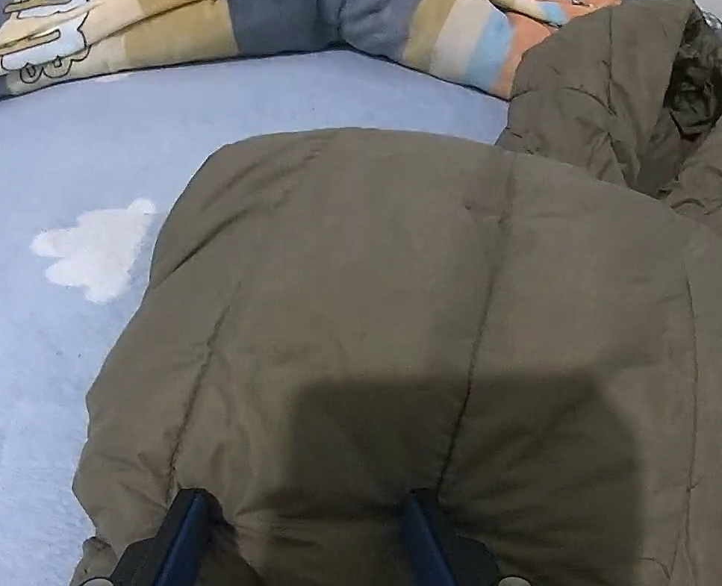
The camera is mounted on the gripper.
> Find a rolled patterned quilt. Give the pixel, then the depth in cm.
(198,24), 37.9 cm
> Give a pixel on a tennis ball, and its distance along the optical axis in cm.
I can't spot any tennis ball.
